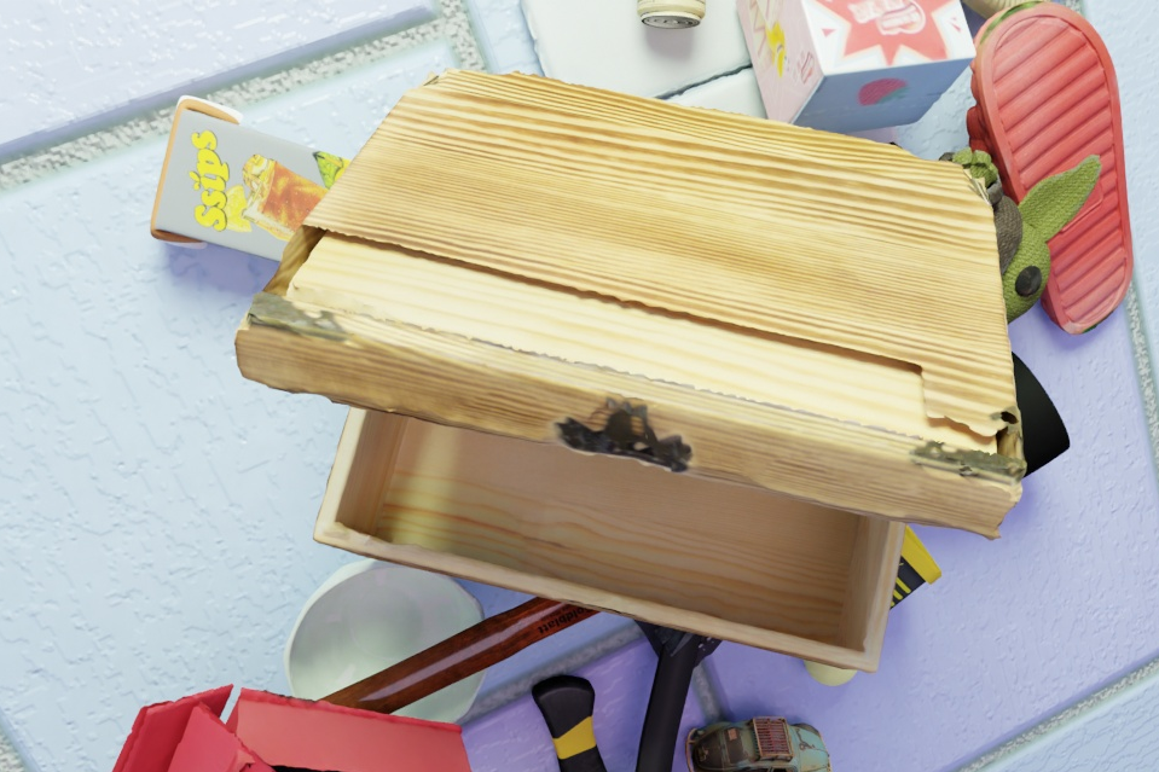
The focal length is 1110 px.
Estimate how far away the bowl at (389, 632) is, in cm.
66.2
